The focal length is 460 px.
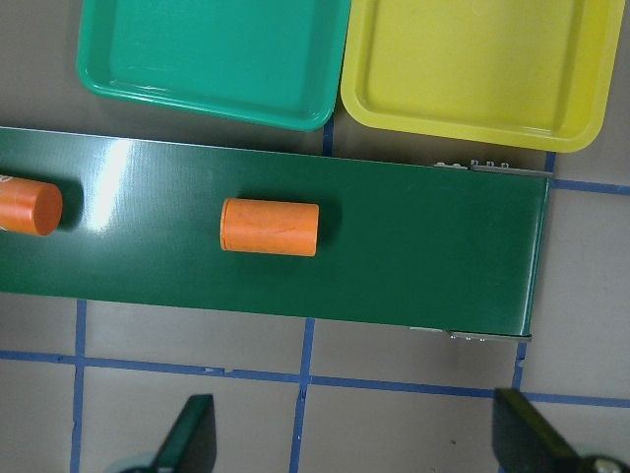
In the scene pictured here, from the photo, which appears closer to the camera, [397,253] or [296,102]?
[397,253]

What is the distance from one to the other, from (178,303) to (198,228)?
7.3 centimetres

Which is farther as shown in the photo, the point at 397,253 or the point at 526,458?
the point at 397,253

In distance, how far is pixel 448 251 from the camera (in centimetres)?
42.5

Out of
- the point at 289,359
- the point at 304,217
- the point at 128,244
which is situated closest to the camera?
the point at 304,217

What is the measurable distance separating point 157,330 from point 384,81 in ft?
1.178

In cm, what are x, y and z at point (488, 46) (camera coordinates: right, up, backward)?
(17.5, 19.4, -46.7)

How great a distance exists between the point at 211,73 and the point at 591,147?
15.93 inches

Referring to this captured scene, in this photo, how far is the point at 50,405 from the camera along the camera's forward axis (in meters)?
0.510

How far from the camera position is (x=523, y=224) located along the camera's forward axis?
0.423m

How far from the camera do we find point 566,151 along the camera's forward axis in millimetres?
453

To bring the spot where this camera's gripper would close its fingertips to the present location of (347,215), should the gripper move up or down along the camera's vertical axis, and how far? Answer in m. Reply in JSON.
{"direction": "up", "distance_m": 0.077}

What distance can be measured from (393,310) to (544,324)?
0.200 metres

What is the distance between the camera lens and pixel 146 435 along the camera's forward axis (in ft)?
1.697

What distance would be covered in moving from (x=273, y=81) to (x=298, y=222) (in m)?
0.168

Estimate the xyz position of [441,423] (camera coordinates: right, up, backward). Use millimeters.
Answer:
(142, -212, -521)

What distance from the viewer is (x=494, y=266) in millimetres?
427

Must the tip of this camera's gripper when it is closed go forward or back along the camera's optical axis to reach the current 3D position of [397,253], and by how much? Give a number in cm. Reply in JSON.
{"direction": "forward", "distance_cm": 26.5}

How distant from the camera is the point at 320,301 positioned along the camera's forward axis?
16.89 inches

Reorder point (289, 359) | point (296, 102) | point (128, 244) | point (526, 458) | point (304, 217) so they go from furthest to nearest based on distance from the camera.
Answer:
point (289, 359), point (296, 102), point (128, 244), point (304, 217), point (526, 458)

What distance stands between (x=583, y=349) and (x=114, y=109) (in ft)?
1.870

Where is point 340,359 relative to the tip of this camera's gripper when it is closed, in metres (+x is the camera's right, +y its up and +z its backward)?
(0.014, -0.078, -0.349)

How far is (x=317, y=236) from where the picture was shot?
0.423m

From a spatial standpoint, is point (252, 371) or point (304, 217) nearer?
point (304, 217)

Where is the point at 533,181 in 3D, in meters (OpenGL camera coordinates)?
(0.197, 0.050, -0.417)

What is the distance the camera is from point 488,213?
42.1 centimetres

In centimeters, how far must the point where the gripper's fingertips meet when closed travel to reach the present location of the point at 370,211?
27.5
